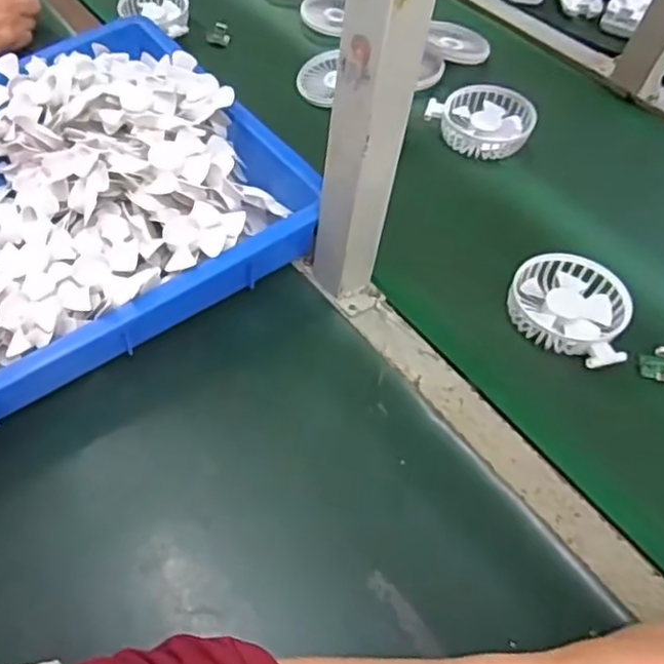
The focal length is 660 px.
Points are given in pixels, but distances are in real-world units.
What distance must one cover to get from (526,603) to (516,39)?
66.3cm

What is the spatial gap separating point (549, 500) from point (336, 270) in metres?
0.237

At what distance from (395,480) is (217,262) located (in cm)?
22.0

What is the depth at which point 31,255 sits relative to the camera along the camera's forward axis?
0.525 metres

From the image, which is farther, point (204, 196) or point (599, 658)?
point (204, 196)

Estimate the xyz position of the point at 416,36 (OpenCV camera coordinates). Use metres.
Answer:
(0.047, -0.181, 0.426)

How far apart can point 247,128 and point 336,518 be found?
1.205 ft

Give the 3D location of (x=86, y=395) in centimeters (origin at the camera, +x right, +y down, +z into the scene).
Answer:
(-20.7, 5.5, 52.6)

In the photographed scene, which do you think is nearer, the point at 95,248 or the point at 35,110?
the point at 95,248

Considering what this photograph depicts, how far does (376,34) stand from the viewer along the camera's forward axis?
0.412 metres

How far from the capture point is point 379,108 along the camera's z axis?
453 mm

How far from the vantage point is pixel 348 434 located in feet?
1.796

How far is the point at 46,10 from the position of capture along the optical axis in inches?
31.84

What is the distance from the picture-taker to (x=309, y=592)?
1.577ft

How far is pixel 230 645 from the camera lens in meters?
0.390

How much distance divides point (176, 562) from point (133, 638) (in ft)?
0.192

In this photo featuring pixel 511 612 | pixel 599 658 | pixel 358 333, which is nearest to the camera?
pixel 599 658

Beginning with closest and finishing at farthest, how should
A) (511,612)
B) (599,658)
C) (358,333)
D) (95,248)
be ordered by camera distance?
(599,658), (511,612), (95,248), (358,333)

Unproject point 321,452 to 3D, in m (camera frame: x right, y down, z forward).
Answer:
(-0.013, 0.096, 0.541)

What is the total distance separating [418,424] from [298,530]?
0.126m

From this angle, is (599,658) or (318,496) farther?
(318,496)

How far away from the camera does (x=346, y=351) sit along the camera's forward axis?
1.918ft

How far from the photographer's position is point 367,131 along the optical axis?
46.5cm
